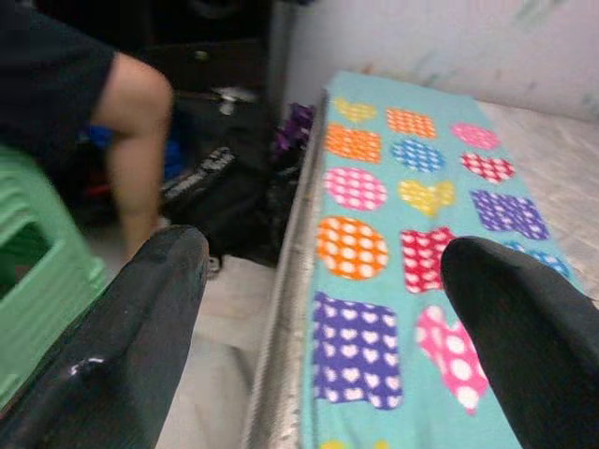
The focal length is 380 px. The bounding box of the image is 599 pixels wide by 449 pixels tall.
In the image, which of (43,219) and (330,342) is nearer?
(330,342)

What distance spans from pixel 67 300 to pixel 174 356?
828mm

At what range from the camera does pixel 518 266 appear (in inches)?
3.04

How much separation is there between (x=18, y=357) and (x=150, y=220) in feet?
1.15

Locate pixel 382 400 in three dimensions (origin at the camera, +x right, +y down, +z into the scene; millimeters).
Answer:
(90, 199, 431)

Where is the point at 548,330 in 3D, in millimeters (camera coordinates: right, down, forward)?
(41, 17, 63)

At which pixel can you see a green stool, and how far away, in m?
(37, 271), 0.666 m

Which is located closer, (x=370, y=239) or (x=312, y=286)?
(x=312, y=286)

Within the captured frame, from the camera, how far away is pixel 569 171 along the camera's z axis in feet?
3.16

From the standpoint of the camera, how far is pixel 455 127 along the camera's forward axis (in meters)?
1.04

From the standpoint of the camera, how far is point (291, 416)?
1.337 ft

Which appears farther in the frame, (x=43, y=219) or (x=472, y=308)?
(x=43, y=219)

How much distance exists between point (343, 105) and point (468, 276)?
1.00 meters

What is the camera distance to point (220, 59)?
93.3 cm

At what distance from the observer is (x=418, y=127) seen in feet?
3.29

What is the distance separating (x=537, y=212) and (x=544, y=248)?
123 millimetres

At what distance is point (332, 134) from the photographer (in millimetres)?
893

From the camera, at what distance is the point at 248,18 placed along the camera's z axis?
34.10 inches
